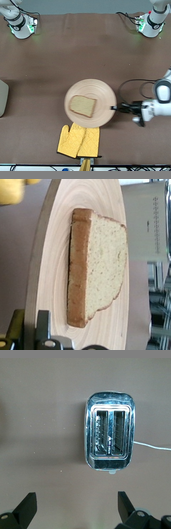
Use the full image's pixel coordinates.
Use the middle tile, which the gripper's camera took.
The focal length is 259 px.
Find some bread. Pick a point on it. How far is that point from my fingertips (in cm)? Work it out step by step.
Where the fingertips would meet: at (31, 335), depth ≈ 16.4 cm
Bread: at (99, 265), depth ≈ 24.7 cm
Ahead = object depth - fingertip depth = 24.7 - 16.4 = 8.3 cm
Right of the fingertips ≈ 6.0 cm
Down from the fingertips ≈ -3.5 cm
Distance = sqrt(ahead^2 + right^2 + down^2) = sqrt(8.3^2 + 6.0^2 + (-3.5)^2) = 10.8 cm
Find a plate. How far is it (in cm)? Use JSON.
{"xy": [92, 196], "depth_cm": 25.9}
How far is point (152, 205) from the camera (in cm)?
76.1
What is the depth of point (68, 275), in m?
0.235
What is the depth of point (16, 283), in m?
0.409
